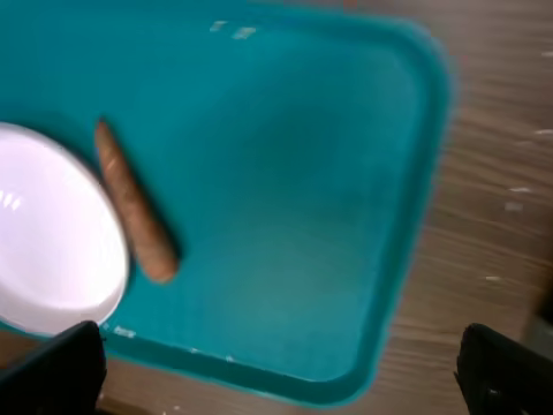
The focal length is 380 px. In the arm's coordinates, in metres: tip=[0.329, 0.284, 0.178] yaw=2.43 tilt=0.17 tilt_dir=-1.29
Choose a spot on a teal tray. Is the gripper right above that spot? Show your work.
Teal tray: pixel (274, 104)
Going straight down, the gripper lands at: (319, 172)
Offset right in the picture: about -0.031 m
Offset up in the picture: about 0.046 m
Picture right, in the arm's axes = (cos(yaw), sin(yaw)) = (cos(2.43), sin(2.43)) = (-0.757, 0.653)
Picture up, in the arm's axes = (-sin(yaw), cos(yaw)) = (-0.653, -0.757)
Move = offset right * picture right + offset up * picture up = -0.031 * (-0.757, 0.653) + 0.046 * (-0.653, -0.757) = (-0.007, -0.055) m
Target = tip + move = (0.329, 0.284) + (-0.007, -0.055) = (0.322, 0.229) m
Distance to move = sqrt((-0.007)^2 + (-0.055)^2) = 0.055 m
Lined up (within 0.02 m)? 0.055 >= 0.02, so no
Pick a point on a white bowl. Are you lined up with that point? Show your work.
White bowl: pixel (23, 226)
Going straight down, the gripper lands at: (319, 172)
Offset right in the picture: about -0.250 m
Offset up in the picture: about -0.057 m
Picture right, in the arm's axes = (cos(yaw), sin(yaw)) = (cos(2.43), sin(2.43)) = (-0.757, 0.653)
Picture up, in the arm's axes = (-sin(yaw), cos(yaw)) = (-0.653, -0.757)
Move = offset right * picture right + offset up * picture up = -0.250 * (-0.757, 0.653) + (-0.057) * (-0.653, -0.757) = (0.226, -0.120) m
Target = tip + move = (0.329, 0.284) + (0.226, -0.120) = (0.555, 0.164) m
Distance to move = sqrt(0.226^2 + (-0.120)^2) = 0.256 m
Lined up (within 0.02 m)? 0.256 >= 0.02, so no
